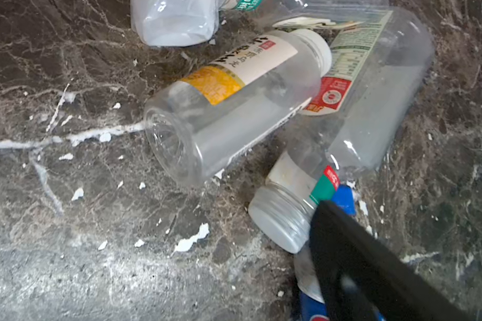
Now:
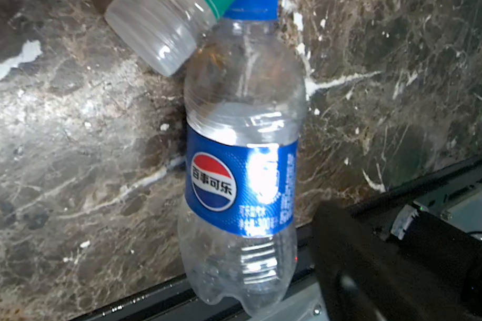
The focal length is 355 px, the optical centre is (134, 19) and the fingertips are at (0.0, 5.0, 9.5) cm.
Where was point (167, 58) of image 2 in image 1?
[296, 239]
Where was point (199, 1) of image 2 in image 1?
[308, 201]
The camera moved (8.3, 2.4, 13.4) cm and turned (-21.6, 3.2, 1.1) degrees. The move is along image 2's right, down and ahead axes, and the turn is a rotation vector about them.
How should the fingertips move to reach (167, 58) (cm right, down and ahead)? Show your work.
Match in image 1: (296, 239)
Lens distortion: small
Without the rotation = (296, 239) rotated by (21.6, -3.2, -1.1) degrees = (255, 78)
Disparity in x = 255 − 167 = 88 px
Pixels from centre = 255 − 134 = 121 px
Depth = (focal length × move right − pixels from centre × move ahead) ÷ disparity = (355 × 8.3 − 121 × 13.4) ÷ 88 = (2946.5 − 1621.4) ÷ 88 = 1325.1 ÷ 88 = 15.1 cm
Right of the camera ≈ 1.4 cm
Down from the camera ≈ 1.5 cm
From the fingertips = (right, down, depth) − fingertips = (1.4, 1.5, 15.1) − (0.0, 5.0, 9.5) = (1.4, -3.5, 5.6) cm
Is that point where the fingertips would close? no
